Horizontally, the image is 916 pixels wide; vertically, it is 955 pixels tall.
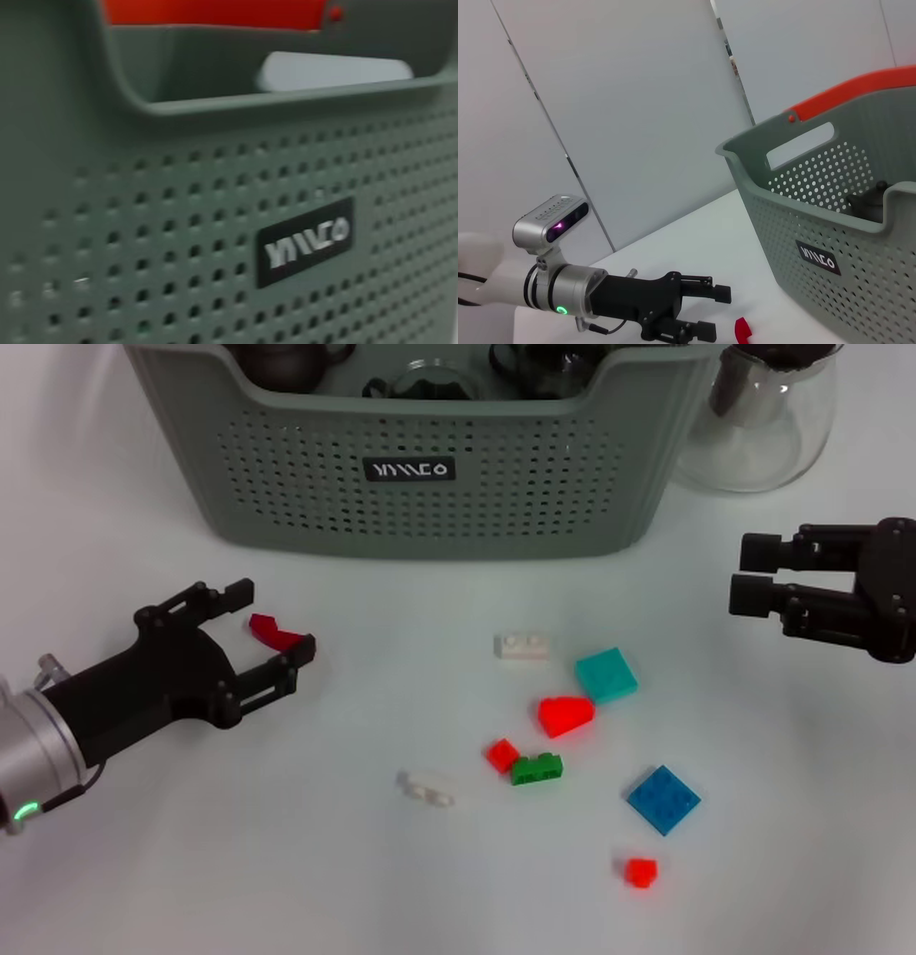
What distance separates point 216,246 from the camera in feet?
0.80

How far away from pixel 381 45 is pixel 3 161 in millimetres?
310

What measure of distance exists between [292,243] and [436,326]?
0.14 m

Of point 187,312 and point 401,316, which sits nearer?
point 187,312

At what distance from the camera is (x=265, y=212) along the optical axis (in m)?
0.26

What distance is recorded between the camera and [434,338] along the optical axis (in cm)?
38.1

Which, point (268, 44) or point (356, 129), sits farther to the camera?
point (268, 44)

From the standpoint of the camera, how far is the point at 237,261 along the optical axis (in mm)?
251

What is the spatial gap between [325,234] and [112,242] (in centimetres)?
9.8

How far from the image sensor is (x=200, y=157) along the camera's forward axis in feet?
0.76

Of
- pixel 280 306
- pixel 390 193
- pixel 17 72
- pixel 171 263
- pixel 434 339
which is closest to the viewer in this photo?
pixel 17 72

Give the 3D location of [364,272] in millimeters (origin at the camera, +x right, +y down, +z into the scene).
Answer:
(55, 41, 312)

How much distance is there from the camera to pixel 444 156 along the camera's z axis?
349 mm

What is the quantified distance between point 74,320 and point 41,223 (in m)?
0.03

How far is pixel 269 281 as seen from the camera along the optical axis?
0.27 m

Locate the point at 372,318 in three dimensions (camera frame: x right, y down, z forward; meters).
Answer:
(0.061, 0.062, 0.325)

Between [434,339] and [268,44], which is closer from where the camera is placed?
[434,339]

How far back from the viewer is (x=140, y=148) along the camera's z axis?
213mm

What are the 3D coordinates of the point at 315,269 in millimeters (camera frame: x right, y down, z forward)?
(32, 37, 284)

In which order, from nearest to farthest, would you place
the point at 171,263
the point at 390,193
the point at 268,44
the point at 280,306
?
the point at 171,263 → the point at 280,306 → the point at 390,193 → the point at 268,44

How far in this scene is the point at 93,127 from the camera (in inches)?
7.90

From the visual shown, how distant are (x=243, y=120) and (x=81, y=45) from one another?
0.210 feet
